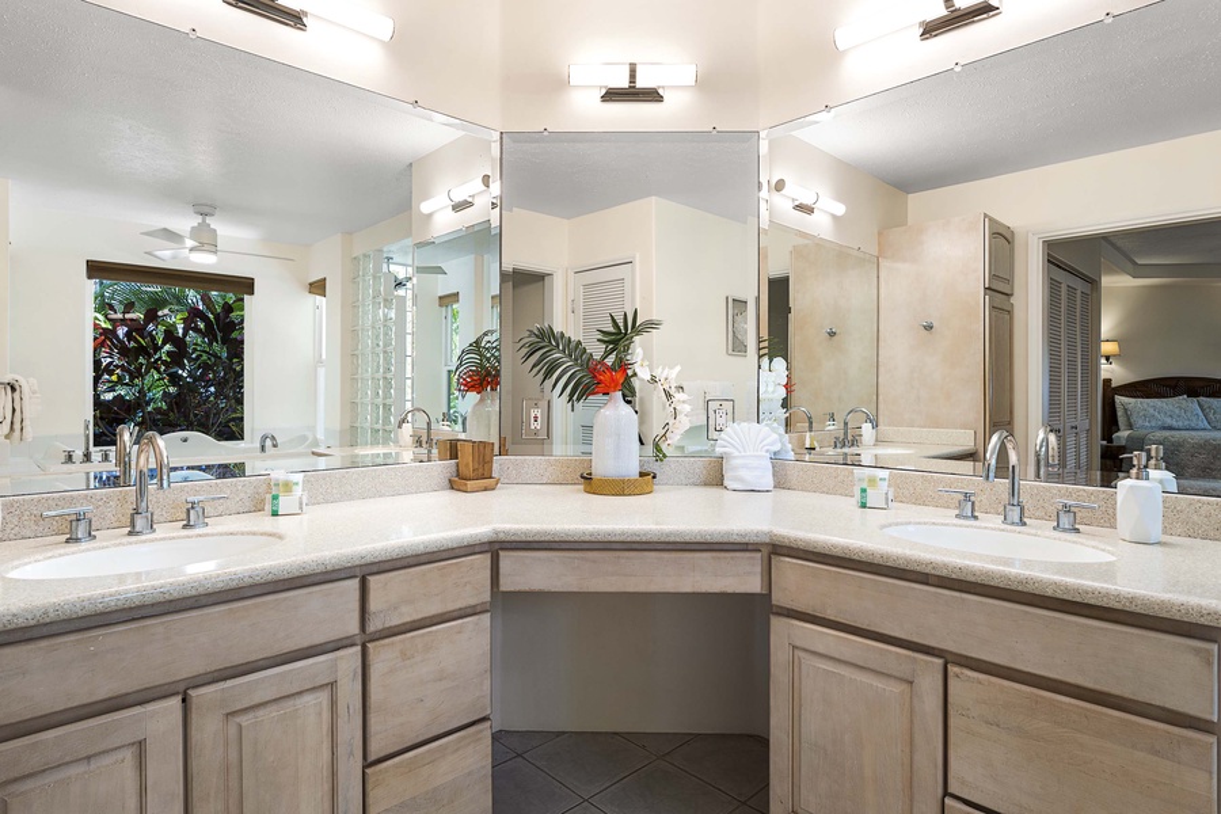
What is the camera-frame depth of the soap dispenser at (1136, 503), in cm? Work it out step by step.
Opposite edges: (1139, 451), (1139, 543)
Actual size across the line of sight ≈ 19.2 cm
Apparent size = 543 - 451 = 92 px
Focal length ≈ 660 px
Depth = focal length * actual size / apparent size = 660 * 19.2 / 92 = 137.7 cm
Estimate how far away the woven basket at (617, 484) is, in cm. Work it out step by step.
Opposite edges: (582, 485), (654, 483)
Actual size across the line of sight ≈ 22.3 cm
Apparent size = sqrt((654 - 582)^2 + (485 - 483)^2) = 72 px
Depth = focal length * actual size / apparent size = 660 * 22.3 / 72 = 204.4 cm
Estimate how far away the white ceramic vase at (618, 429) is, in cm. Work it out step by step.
Opposite edges: (615, 391), (614, 478)
Actual size across the line of sight ≈ 27.4 cm
Apparent size = sqrt((615 - 614)^2 + (478 - 391)^2) = 87 px
Depth = focal length * actual size / apparent size = 660 * 27.4 / 87 = 207.9 cm
